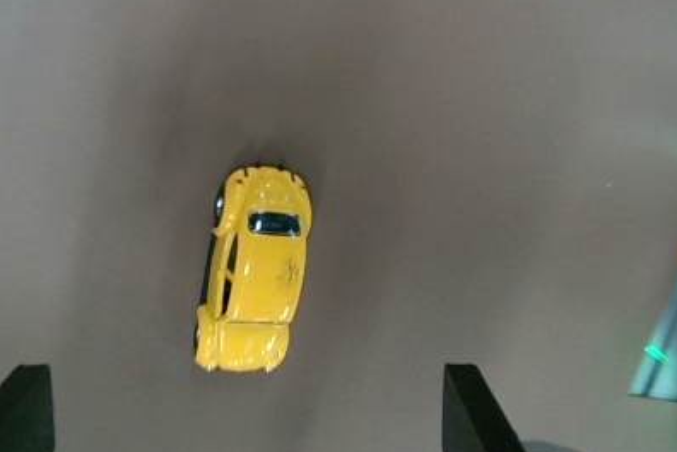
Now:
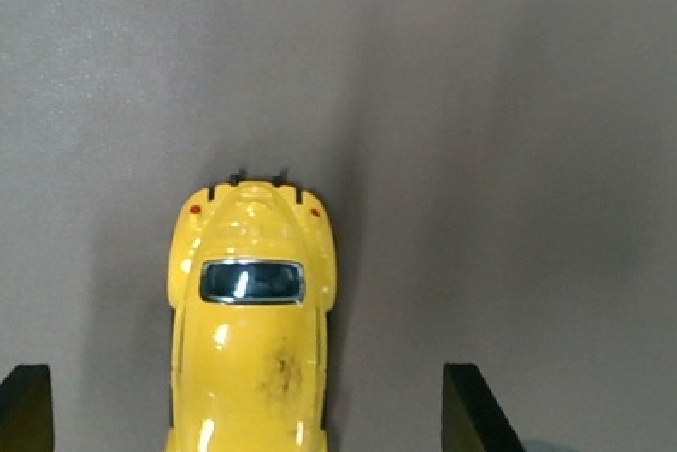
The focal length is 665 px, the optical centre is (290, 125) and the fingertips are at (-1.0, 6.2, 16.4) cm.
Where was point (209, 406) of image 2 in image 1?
[248, 285]
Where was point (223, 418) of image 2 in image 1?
[255, 292]
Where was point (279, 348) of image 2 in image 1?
[288, 258]
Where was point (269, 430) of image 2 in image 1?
[278, 301]
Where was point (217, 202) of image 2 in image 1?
[250, 178]
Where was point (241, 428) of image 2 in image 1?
[264, 298]
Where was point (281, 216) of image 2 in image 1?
[285, 188]
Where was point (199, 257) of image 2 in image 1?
[244, 209]
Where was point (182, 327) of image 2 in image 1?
[233, 245]
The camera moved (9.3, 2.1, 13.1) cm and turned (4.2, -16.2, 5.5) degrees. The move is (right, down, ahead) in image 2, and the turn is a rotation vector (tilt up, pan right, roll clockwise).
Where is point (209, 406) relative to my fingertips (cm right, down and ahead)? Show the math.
Same point in image 1: (248, 285)
Lens distortion: small
With the camera's turn undone = (248, 285) rotated by (-4.2, 16.2, -5.5) degrees = (458, 337)
Shift in x = 458 - 209 = 249 px
Pixels from centre = 458 - 290 = 168 px
Depth = (focal length · move right - pixels from centre · move ahead) / shift = (665 · 9.3 - 168 · 13.1) / 249 = (6184.5 - 2200.8) / 249 = 3983.7 / 249 = 16.0 cm
Right of the camera = (x - centre x) · depth / focal length = (209 - 290) · 16.0 / 665 = -1.9 cm
Down from the camera = (y - centre y) · depth / focal length = (406 - 125) · 16.0 / 665 = 6.8 cm
From the fingertips = (right, down, depth) - fingertips = (-1.9, 6.8, 16.0) - (-1.0, 6.2, 16.4) = (-0.9, 0.6, -0.4) cm
Between the fingers? yes
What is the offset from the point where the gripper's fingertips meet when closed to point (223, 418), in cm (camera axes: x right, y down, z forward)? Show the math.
Same point in image 1: (255, 292)
Lens distortion: small
With the camera's turn undone = (255, 292) rotated by (-4.2, 16.2, -5.5) degrees = (467, 344)
Shift in x = 467 - 223 = 244 px
Pixels from centre = 467 - 290 = 177 px
Depth = (focal length · move right - pixels from centre · move ahead) / shift = (665 · 9.3 - 177 · 13.1) / 244 = (6184.5 - 2318.7) / 244 = 3865.8 / 244 = 15.8 cm
Right of the camera = (x - centre x) · depth / focal length = (223 - 290) · 15.8 / 665 = -1.6 cm
Down from the camera = (y - centre y) · depth / focal length = (418 - 125) · 15.8 / 665 = 7.0 cm
From the fingertips = (right, down, depth) - fingertips = (-1.6, 7.0, 15.8) - (-1.0, 6.2, 16.4) = (-0.6, 0.8, -0.6) cm
Between the fingers? yes
